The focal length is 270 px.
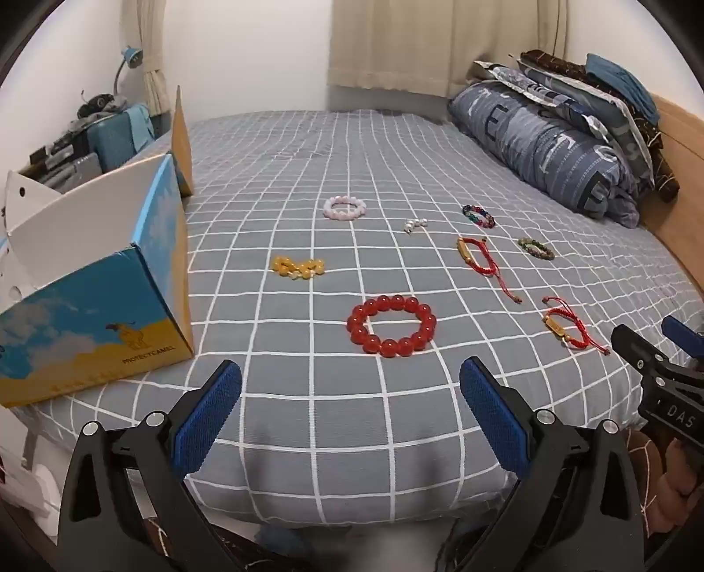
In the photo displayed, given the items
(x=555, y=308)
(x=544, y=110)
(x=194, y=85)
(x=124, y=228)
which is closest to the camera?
(x=555, y=308)

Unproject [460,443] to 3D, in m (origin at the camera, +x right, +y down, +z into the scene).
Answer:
(0.075, 0.106, 0.152)

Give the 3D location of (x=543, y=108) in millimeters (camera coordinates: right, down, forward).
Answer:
(652, -611, 581)

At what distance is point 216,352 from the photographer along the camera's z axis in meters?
0.199

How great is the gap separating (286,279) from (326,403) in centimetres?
14.3

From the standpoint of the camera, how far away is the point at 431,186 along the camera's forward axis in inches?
20.47

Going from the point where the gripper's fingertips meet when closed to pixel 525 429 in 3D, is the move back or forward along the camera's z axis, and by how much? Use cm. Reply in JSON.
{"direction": "back", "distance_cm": 7.2}

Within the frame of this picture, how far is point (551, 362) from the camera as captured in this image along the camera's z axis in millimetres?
196

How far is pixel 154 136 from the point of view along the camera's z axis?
91.9 cm

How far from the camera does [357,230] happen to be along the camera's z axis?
0.344 m

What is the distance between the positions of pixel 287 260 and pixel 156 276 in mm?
157

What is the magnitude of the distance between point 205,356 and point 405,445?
167 millimetres

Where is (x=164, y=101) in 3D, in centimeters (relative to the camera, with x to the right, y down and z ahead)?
(-91.0, -91.7, 84.6)

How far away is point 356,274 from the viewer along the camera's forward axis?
282 mm

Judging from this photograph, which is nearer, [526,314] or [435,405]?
[435,405]

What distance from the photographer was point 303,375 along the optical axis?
0.187 meters

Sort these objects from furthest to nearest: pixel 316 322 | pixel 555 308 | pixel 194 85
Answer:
pixel 194 85, pixel 555 308, pixel 316 322

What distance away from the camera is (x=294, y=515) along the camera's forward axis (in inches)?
5.09

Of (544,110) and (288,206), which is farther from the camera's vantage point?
(544,110)

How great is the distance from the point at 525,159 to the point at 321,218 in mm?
717

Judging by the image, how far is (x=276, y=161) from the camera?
0.625m

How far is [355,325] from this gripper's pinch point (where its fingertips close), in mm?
93

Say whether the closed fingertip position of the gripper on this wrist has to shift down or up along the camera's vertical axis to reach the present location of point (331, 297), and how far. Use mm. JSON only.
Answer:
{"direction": "up", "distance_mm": 26}

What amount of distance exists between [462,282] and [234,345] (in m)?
0.237

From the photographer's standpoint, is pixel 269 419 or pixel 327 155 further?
pixel 327 155

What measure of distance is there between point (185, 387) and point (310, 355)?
0.104 metres

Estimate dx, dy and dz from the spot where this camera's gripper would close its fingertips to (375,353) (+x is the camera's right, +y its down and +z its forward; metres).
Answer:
(0.020, 0.015, 0.075)
